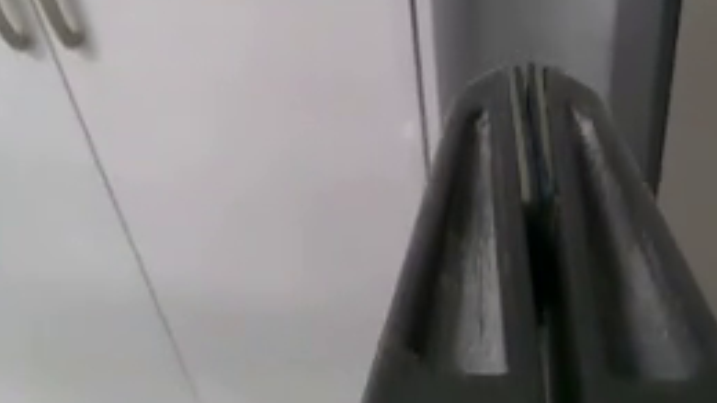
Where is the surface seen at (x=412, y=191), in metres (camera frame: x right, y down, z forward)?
(0.050, -0.010, 0.827)

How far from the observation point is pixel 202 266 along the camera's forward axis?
986mm

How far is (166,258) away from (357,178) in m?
0.263

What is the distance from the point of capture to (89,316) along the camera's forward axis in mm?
1068

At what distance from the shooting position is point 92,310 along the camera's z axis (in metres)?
1.062

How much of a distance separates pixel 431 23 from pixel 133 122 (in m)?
0.297

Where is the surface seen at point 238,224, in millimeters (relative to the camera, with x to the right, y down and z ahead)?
(-117, 22, 916)

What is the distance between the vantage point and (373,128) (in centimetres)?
77.0

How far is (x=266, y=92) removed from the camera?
0.760 meters

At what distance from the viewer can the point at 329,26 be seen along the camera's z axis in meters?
0.694

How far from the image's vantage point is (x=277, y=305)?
39.67 inches

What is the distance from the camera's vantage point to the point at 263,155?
2.707ft

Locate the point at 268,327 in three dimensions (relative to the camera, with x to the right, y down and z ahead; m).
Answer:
(-0.099, 0.139, 1.042)

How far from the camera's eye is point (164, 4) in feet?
2.311
